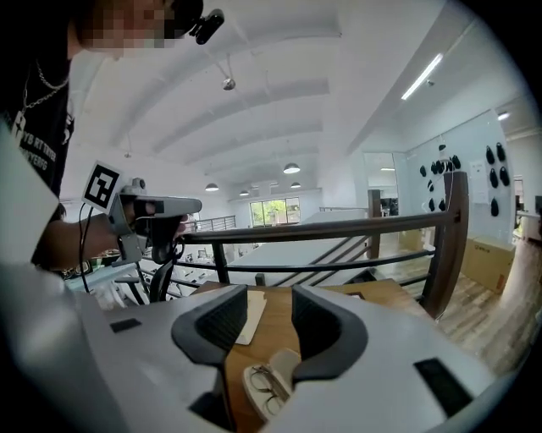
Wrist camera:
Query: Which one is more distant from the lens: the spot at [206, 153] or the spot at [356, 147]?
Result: The spot at [206, 153].
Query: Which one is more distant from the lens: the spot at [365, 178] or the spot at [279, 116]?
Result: The spot at [279, 116].
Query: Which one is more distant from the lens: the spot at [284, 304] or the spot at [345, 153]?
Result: The spot at [345, 153].
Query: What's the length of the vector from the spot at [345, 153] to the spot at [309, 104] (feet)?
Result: About 5.3 ft.
